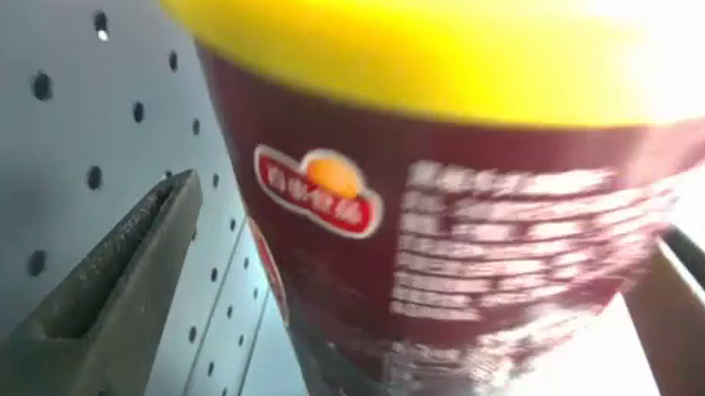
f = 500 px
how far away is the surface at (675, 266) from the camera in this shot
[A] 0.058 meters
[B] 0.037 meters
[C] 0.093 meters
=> C
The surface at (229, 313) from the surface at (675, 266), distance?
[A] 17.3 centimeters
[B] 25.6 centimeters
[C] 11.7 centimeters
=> A
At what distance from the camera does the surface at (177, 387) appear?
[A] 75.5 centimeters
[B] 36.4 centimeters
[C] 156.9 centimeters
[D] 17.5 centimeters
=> D
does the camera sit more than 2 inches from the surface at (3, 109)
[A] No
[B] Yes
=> B
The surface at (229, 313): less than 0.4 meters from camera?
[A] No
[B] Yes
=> B
